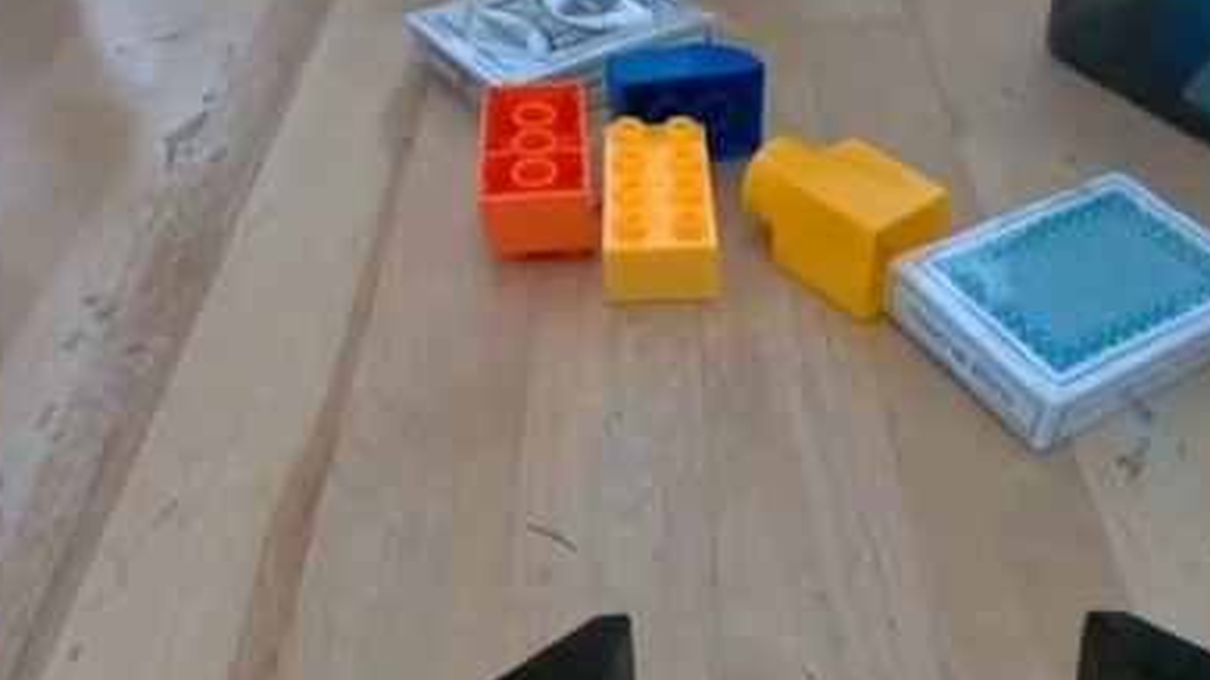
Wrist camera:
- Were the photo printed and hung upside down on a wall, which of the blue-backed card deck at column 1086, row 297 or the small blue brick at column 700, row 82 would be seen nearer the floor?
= the small blue brick
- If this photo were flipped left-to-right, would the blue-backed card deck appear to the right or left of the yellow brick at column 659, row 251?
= left
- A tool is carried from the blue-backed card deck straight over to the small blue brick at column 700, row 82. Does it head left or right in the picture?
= left
